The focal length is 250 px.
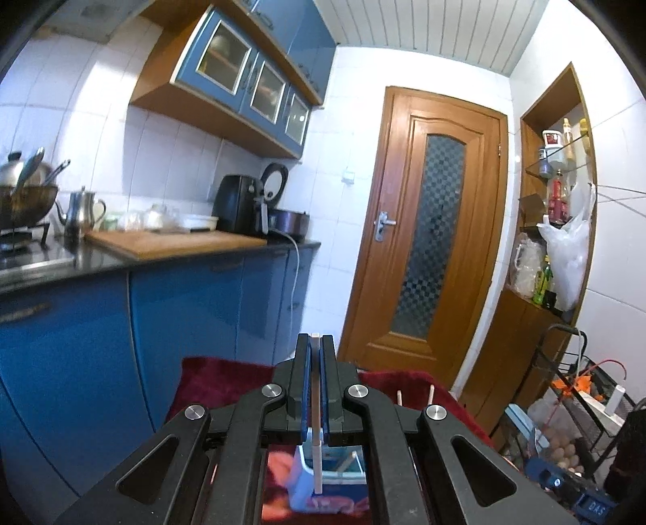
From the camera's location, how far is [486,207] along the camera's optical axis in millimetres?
1221

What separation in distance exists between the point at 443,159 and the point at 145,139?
5.177ft

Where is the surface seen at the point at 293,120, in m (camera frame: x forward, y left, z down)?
(1.272, 0.142, -0.930)

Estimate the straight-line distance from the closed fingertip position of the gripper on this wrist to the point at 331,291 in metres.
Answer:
1.493

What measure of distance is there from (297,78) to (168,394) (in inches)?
61.99

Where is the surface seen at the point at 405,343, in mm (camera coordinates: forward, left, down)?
(1492, -564, 433)

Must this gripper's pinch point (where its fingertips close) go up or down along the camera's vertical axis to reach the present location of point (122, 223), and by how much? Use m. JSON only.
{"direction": "up", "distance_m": 0.214}

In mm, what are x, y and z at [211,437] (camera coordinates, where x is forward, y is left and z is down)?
(60, 33, 50)

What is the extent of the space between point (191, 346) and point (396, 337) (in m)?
1.223

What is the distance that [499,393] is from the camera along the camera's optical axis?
850 millimetres

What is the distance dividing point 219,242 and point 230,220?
394 millimetres

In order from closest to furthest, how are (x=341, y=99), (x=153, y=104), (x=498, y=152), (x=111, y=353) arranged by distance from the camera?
(x=111, y=353) → (x=153, y=104) → (x=498, y=152) → (x=341, y=99)

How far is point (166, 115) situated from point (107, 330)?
940mm

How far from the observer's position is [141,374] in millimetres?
491

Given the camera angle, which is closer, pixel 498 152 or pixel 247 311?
pixel 247 311

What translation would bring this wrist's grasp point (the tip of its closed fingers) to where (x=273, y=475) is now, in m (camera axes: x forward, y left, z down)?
(0.123, 0.059, 0.233)

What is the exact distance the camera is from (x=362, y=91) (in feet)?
4.362

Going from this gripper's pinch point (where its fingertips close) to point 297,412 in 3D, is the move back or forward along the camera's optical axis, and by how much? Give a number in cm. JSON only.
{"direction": "back", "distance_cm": 5.9}

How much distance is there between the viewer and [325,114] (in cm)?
143.5

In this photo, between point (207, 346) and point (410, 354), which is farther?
point (410, 354)

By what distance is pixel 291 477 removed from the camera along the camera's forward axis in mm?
236

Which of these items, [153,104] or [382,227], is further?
[382,227]

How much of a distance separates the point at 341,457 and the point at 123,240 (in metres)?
0.683

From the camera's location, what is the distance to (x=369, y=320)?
1540 mm

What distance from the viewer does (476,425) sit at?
365 millimetres

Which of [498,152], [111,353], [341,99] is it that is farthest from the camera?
[341,99]

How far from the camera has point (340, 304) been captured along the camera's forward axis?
5.287 feet
